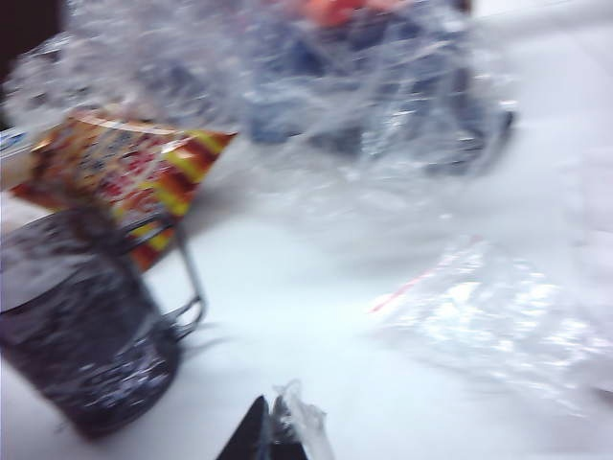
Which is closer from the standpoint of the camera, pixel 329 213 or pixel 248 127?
pixel 329 213

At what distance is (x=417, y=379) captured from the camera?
220mm

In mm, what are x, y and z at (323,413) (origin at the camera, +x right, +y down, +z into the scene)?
(6, 92, 217)

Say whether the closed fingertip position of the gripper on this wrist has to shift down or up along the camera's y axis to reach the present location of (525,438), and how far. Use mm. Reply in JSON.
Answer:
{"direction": "down", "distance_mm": 53}

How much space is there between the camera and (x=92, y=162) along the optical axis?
362mm

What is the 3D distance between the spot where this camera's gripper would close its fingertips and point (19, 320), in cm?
14.2

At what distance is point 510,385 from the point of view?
207mm

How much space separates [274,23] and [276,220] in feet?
0.515

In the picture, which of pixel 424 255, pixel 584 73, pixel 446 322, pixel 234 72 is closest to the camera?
pixel 446 322

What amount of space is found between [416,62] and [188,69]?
0.650ft

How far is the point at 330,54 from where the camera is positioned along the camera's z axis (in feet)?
1.121

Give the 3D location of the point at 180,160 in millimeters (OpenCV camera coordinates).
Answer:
(-112, -58, 371)

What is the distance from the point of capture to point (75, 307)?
0.633 feet

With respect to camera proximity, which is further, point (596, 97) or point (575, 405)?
point (596, 97)

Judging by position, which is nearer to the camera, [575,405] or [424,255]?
[575,405]

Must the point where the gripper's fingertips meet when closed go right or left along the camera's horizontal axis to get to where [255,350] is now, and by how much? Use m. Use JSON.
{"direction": "left", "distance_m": 0.025}

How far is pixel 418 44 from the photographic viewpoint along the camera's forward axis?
302mm

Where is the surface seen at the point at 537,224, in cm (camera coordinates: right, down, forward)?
(14.7, -0.3, 28.5)

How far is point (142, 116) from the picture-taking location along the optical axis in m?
0.415

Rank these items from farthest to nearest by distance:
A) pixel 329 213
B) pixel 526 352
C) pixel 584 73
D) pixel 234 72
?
pixel 584 73 → pixel 234 72 → pixel 329 213 → pixel 526 352

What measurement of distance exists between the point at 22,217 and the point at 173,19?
0.259 metres

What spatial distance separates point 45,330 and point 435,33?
0.284m

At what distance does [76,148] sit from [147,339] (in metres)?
0.220

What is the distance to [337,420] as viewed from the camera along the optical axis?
0.213 metres

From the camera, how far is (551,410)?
194mm

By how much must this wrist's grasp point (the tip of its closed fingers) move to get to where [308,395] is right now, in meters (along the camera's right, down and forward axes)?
(0.007, 0.049, 0.131)

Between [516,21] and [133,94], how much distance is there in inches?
19.66
